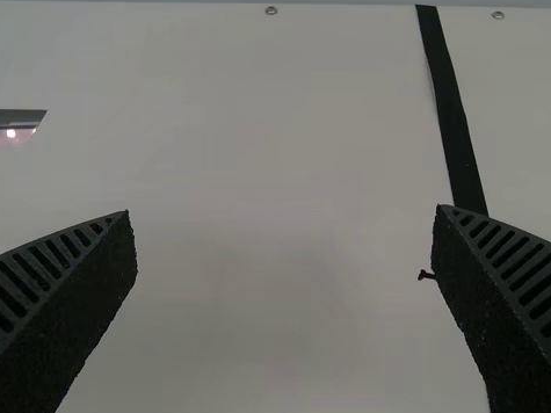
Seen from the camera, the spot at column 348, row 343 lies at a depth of 10.9 inches.
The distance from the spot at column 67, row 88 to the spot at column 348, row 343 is 14.5 inches.
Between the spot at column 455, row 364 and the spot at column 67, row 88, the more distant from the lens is the spot at column 67, row 88.
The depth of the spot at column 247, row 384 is 10.5 inches.
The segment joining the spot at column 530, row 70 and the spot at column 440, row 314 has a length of 11.7 inches.
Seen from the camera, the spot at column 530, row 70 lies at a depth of 17.2 inches.
